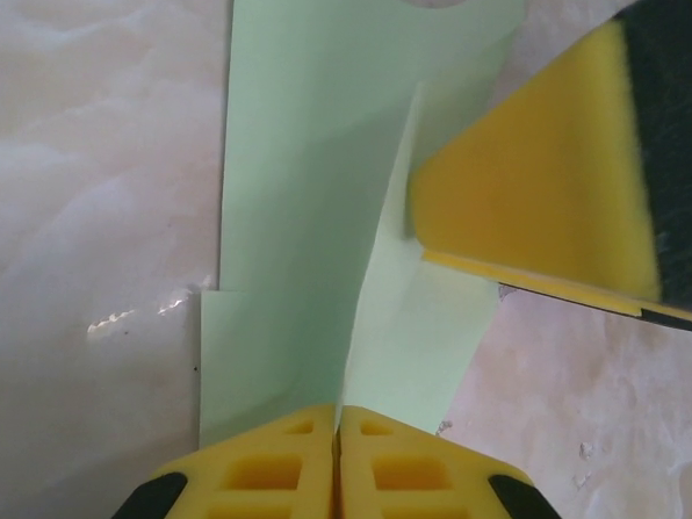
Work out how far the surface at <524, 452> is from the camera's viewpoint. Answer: Roughly 0.146 metres from the viewpoint.
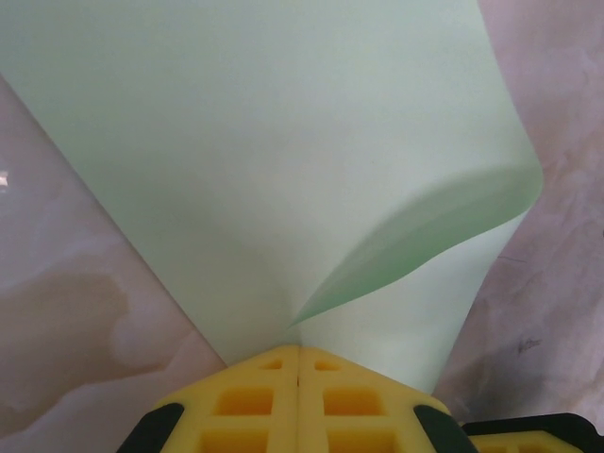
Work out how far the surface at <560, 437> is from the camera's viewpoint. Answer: Roughly 0.104 metres from the viewpoint.
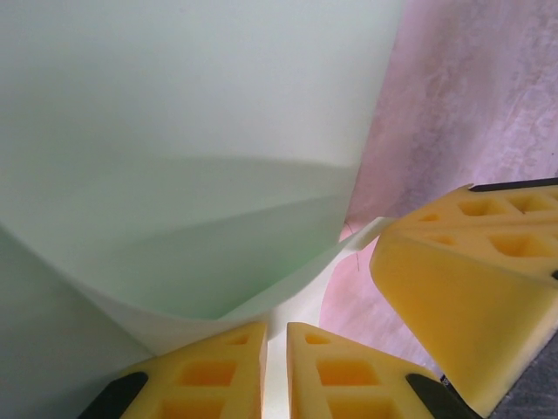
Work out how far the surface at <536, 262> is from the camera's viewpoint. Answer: Roughly 0.064 metres from the viewpoint.
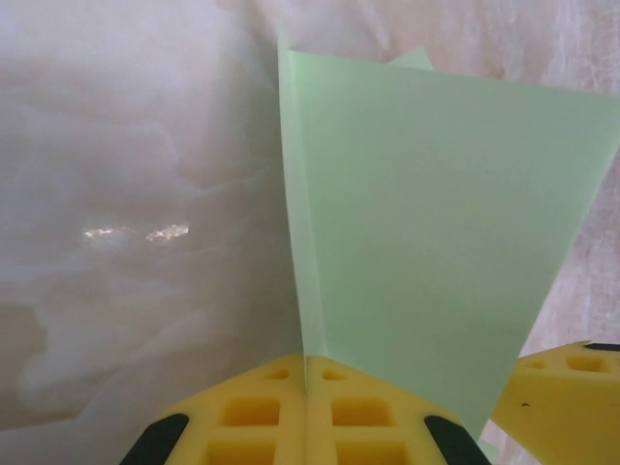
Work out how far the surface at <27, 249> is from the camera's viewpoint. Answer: Roughly 0.069 metres from the viewpoint.
